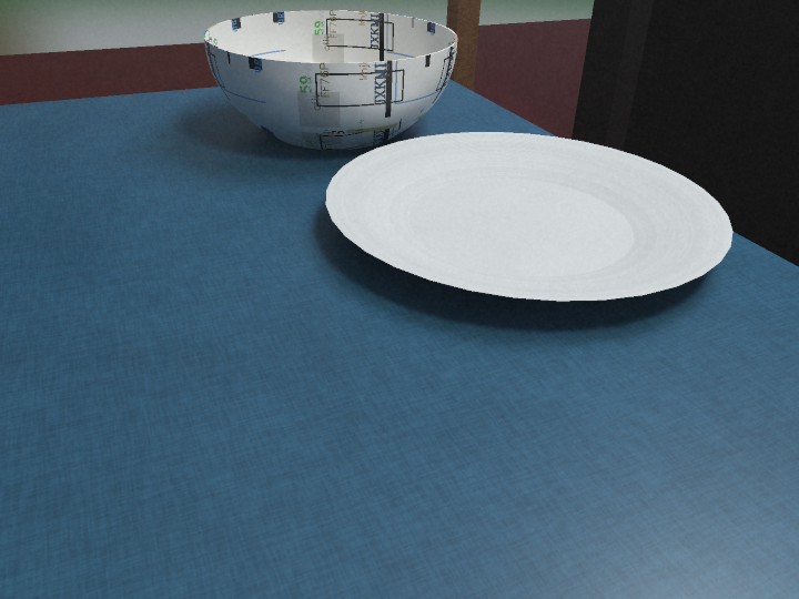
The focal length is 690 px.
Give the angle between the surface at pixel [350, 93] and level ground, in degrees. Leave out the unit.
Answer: 79
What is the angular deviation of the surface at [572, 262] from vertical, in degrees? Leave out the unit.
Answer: 90
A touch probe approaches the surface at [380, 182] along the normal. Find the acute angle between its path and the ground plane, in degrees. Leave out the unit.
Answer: 70
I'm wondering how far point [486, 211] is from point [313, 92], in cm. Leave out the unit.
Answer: 15.5
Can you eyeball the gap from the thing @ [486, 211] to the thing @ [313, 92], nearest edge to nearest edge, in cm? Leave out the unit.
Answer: 2.1
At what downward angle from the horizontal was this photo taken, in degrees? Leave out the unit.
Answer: 32
